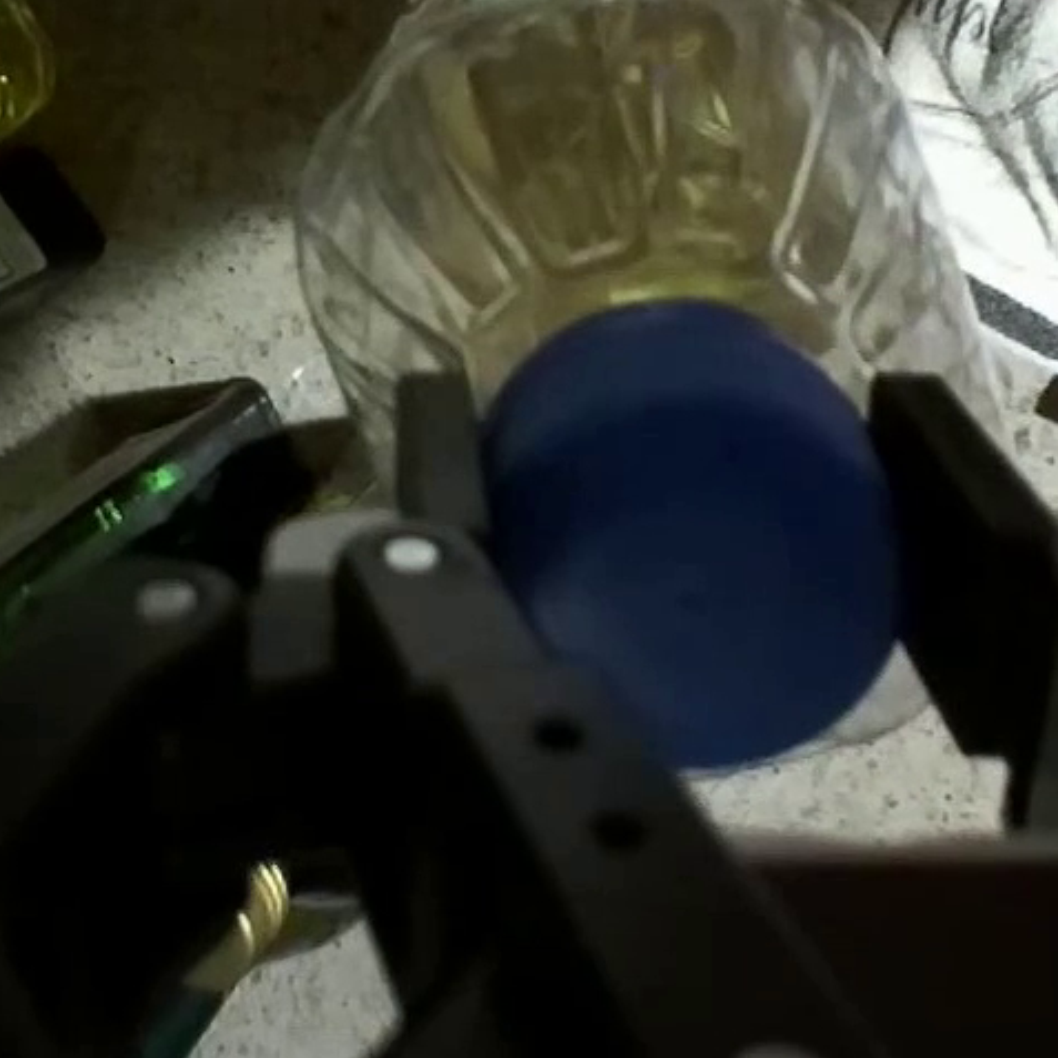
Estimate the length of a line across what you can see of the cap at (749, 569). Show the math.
Actual span ≈ 4.5 cm
Opposite edges: (536, 356), (870, 690)
Span in pixels = √((870 − 536)² + (690 − 356)²) = 472 px
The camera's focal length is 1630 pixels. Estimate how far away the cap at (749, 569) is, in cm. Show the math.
Depth = focal length × actual span ÷ span in pixels = 1630 × 4.5 ÷ 472 = 15.5 cm
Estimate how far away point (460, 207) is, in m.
0.214
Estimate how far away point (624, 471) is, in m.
0.153
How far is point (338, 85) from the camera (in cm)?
59.4
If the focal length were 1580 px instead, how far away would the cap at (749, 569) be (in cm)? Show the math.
Depth = focal length × actual span ÷ span in pixels = 1580 × 4.5 ÷ 472 = 15.1 cm
